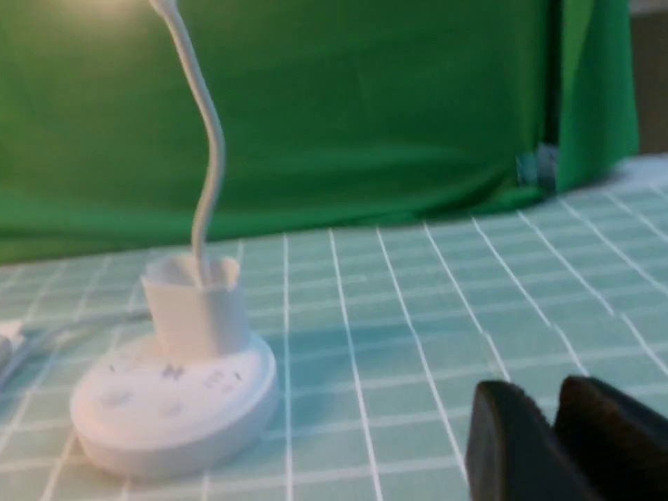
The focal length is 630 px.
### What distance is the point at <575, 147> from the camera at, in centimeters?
The camera is 63.7 cm from the point at <575, 147>.

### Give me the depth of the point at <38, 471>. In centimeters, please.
Roughly 37.6 cm from the viewpoint.

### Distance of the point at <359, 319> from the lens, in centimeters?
It's roughly 48.9 cm from the lens.

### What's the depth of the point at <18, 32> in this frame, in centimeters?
About 57.1 cm from the camera.

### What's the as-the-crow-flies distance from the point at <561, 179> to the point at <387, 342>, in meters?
Roughly 0.297 m in a straight line.

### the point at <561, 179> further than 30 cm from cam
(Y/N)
Y.

